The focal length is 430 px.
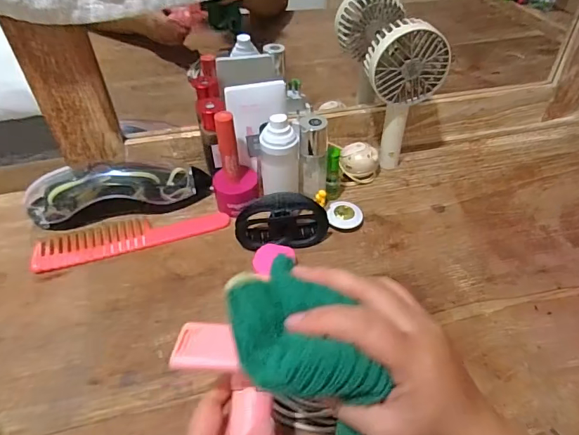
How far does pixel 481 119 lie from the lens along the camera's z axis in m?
0.624

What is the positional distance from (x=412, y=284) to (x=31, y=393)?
35.6 centimetres

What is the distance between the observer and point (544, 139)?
2.060 feet

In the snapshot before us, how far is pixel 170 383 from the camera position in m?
0.385

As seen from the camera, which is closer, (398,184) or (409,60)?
(409,60)

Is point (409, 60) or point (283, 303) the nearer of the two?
point (283, 303)

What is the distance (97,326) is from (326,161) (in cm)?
28.3

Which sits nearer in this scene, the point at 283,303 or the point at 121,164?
the point at 283,303

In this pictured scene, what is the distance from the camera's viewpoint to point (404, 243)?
0.483 meters

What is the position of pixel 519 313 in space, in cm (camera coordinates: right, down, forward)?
(23.3, 9.7, 41.2)

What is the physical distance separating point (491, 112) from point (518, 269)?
282 millimetres

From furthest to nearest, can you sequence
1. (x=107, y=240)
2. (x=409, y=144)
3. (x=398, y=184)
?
1. (x=409, y=144)
2. (x=398, y=184)
3. (x=107, y=240)

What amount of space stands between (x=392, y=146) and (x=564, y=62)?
31.0 centimetres

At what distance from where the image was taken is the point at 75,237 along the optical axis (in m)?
0.504

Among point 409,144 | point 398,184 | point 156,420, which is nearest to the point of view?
point 156,420

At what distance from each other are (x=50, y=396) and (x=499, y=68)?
865mm

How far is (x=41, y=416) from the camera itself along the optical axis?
370 millimetres

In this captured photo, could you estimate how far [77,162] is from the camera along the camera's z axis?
1.733ft

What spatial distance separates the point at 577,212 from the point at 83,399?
0.573 metres

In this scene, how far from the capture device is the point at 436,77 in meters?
0.489

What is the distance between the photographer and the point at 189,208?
0.537 meters

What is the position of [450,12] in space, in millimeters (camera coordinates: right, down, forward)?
(401, -511, 1013)

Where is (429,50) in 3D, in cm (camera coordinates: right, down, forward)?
(15.7, -18.6, 45.8)
